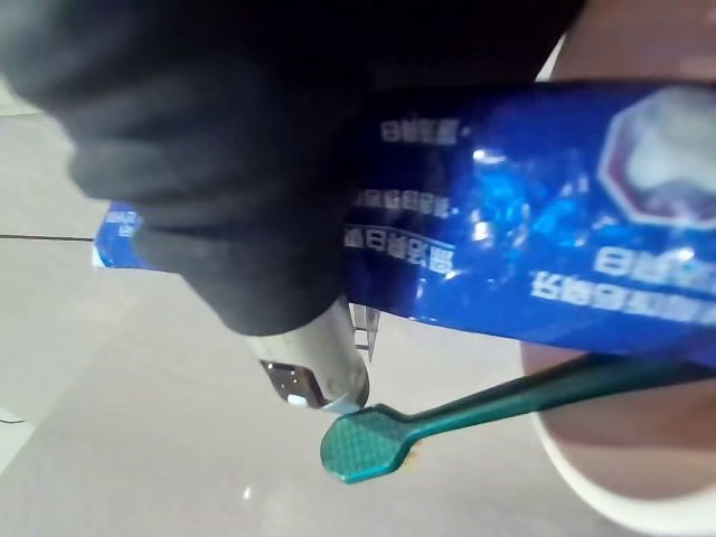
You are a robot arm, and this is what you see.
**Question:** Compute the depth of the green toothbrush at (364, 444) in camera coordinates.
**Answer:** 0.106 m

**Question:** Which of the spot at (284, 369) and the spot at (305, 176) is the camera farther from?
**Answer:** the spot at (284, 369)

**Question:** The spot at (120, 60) is how far from the camera?
**Answer:** 0.036 m

**Question:** How far into the scene is the spot at (265, 273), counting from the camera?
**Answer:** 0.063 m

**Question:** What is the distance between the camera and the spot at (525, 229)?
**Answer:** 0.064 m

**Question:** Depth of the spot at (154, 264) from the viewer?
**Answer:** 0.063 m

